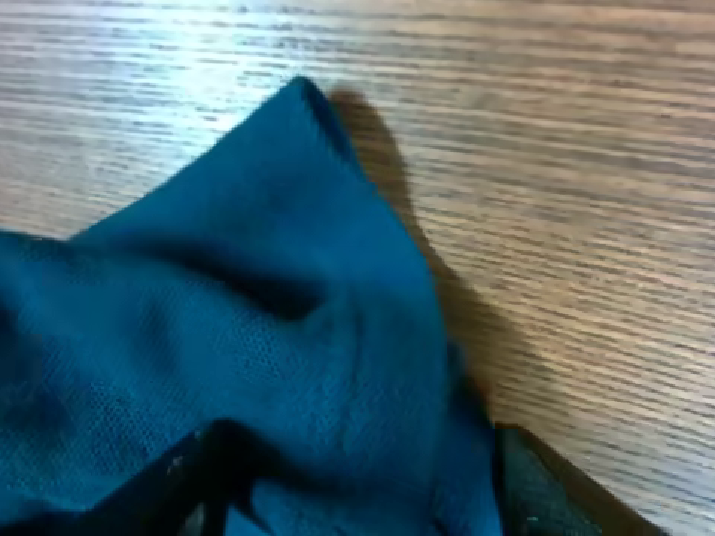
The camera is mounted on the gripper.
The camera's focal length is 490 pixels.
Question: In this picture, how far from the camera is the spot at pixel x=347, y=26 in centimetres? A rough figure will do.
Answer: 10 centimetres

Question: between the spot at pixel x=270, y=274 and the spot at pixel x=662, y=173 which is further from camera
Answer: the spot at pixel x=270, y=274

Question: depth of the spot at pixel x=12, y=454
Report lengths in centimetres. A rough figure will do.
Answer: 10 centimetres

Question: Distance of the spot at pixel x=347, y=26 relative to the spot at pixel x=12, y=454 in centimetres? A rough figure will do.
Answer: 11 centimetres

